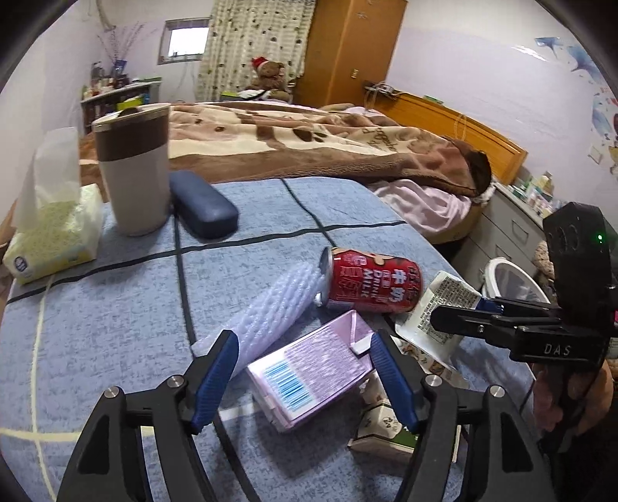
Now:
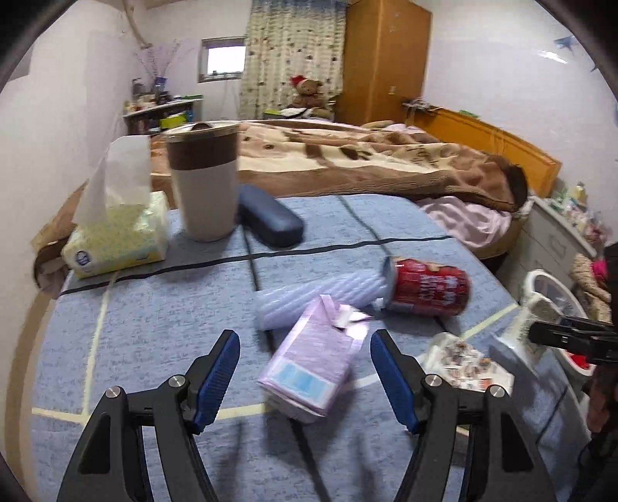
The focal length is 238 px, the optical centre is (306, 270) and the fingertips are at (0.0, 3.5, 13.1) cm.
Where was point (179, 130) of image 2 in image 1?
[108, 118]
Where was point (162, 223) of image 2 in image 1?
[92, 219]
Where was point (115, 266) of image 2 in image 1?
[50, 269]
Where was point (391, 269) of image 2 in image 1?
[329, 263]
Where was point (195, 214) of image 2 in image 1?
[123, 207]
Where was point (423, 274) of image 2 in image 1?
[366, 268]
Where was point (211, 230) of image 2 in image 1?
[140, 224]
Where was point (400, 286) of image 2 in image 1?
[338, 283]
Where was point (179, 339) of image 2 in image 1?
[106, 348]
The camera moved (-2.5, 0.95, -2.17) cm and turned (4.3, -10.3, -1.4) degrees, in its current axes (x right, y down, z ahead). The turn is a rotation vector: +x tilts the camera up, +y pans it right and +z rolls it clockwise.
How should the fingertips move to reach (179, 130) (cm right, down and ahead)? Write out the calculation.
In image 1: (108, 118)
Lens distortion: too large to triangulate
Estimated depth ~ 18.6 cm
Right of the camera ~ -12.9 cm
Down from the camera ~ -14.4 cm
From the fingertips = (right, down, depth) - fingertips = (-12.9, -14.4, 18.6) - (0.0, 3.5, 13.1) = (-12.9, -17.9, 5.5) cm
Would the fingertips close on that exact spot? no
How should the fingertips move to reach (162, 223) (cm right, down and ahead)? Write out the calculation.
In image 1: (92, 219)
Lens distortion: too large to triangulate
Estimated depth ~ 21.9 cm
Right of the camera ~ -15.5 cm
Down from the camera ~ -5.1 cm
From the fingertips = (right, down, depth) - fingertips = (-15.5, -5.1, 21.9) - (0.0, 3.5, 13.1) = (-15.5, -8.6, 8.8) cm
Would the fingertips close on that exact spot? no
